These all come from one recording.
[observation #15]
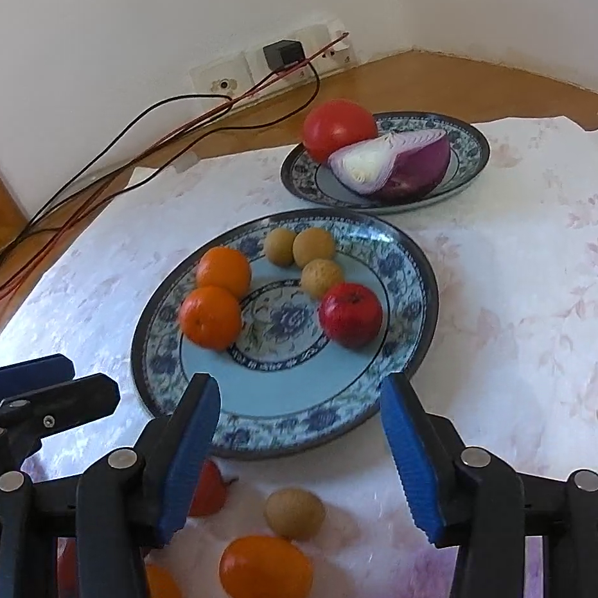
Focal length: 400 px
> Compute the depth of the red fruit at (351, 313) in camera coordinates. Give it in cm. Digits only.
18.3
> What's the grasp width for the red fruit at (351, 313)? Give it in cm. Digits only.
3.3
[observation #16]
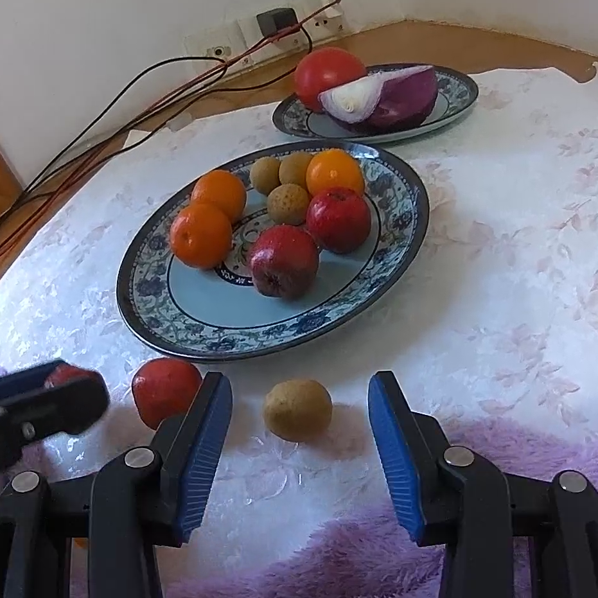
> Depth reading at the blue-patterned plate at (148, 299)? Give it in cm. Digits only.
20.2
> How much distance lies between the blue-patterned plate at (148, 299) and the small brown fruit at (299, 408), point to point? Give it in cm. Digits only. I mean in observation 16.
11.6
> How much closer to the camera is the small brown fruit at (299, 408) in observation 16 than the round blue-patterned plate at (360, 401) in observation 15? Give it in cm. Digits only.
4.0
